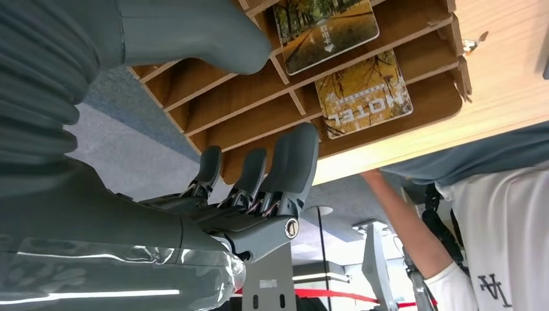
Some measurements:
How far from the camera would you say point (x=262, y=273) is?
132.4 cm

